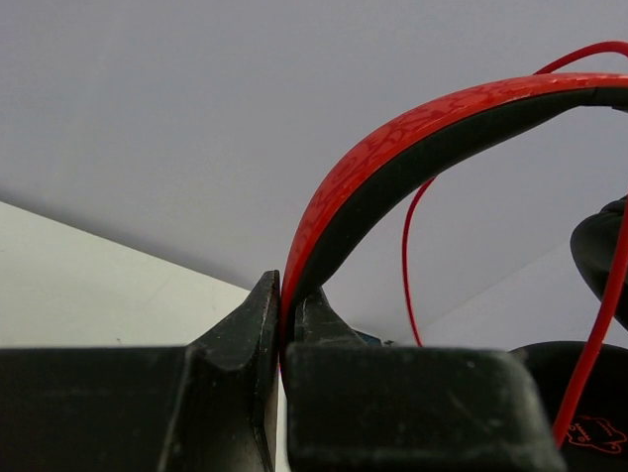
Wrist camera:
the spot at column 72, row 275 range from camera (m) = 0.556
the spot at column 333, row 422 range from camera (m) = 0.031
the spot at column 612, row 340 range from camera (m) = 0.646
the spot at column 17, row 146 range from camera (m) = 0.504
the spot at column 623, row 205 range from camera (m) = 0.137
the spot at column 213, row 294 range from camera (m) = 0.701
